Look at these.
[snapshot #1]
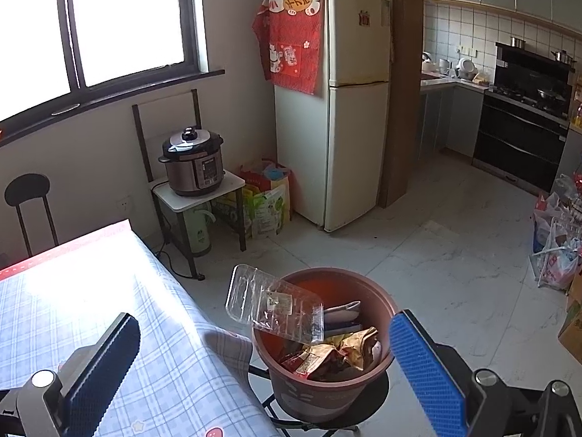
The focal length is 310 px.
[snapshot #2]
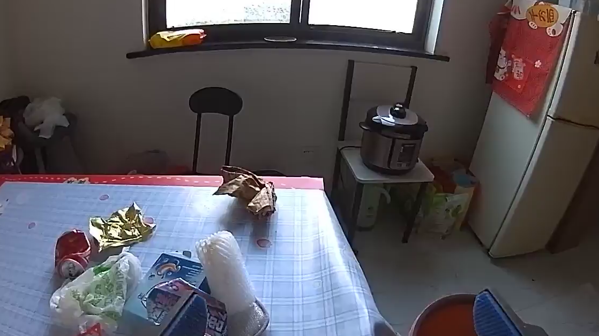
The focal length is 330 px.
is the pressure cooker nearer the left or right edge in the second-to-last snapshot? left
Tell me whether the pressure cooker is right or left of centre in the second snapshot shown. right
